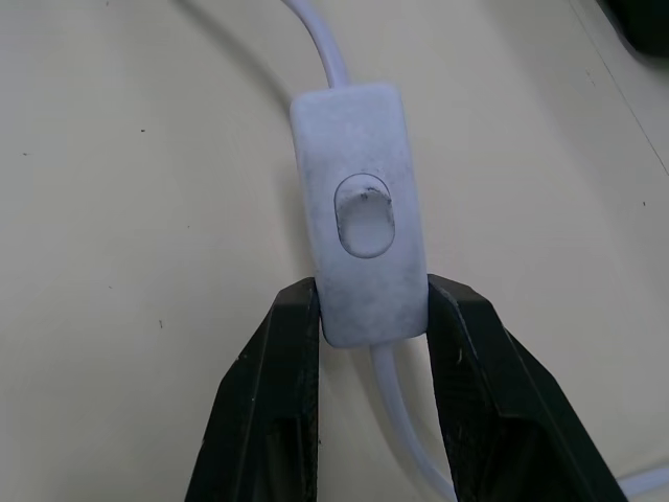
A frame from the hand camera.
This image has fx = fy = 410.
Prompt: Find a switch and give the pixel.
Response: (x=356, y=214)

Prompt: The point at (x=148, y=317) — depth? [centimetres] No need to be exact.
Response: 11 cm

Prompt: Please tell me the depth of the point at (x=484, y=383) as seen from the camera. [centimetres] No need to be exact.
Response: 6 cm

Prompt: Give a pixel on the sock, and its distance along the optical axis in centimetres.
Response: I'd need a view that shows the sock, and this one doesn't.

